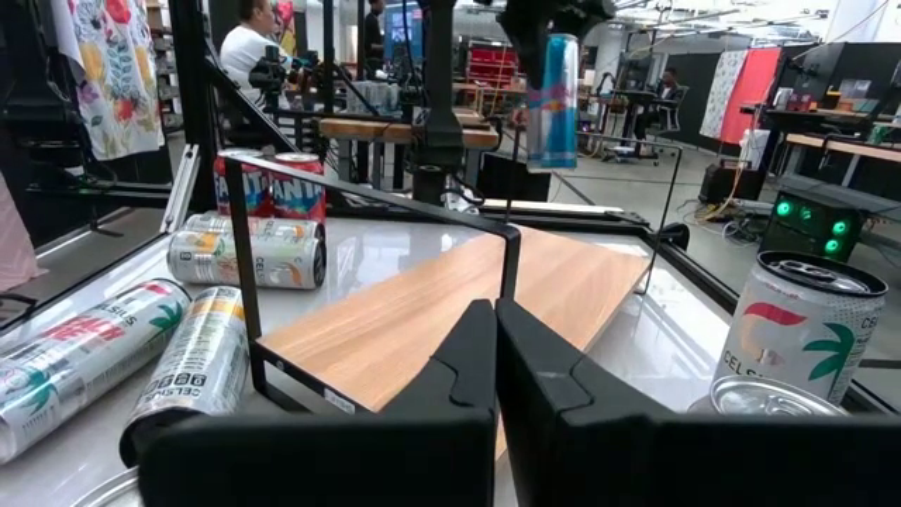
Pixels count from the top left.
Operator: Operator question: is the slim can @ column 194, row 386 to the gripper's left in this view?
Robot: yep
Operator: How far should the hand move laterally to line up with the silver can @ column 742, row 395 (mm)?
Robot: right 114
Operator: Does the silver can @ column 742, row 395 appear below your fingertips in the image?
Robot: yep
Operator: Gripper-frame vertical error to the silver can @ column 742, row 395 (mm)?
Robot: down 67
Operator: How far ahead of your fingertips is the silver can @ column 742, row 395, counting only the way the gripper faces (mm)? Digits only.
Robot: 61
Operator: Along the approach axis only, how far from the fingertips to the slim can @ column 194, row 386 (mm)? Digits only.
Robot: 128
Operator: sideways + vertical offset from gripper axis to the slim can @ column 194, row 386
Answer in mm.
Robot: left 162 / down 114
